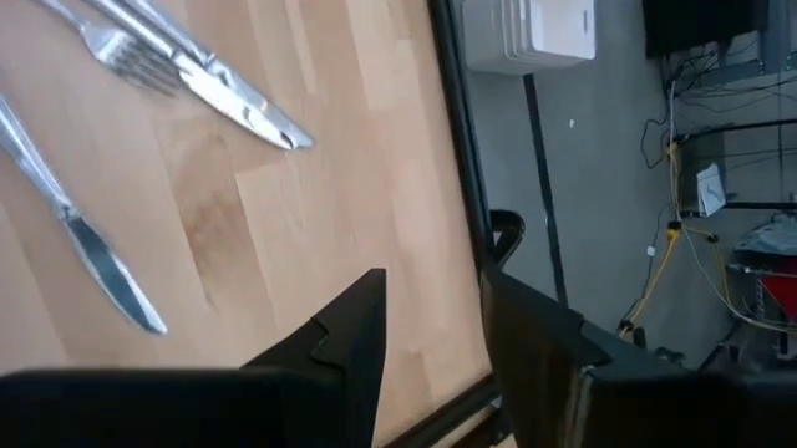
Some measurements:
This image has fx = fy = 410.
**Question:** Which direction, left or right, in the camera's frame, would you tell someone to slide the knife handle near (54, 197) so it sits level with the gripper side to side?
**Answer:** Right.

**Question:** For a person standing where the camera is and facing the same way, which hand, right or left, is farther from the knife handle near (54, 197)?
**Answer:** Right.

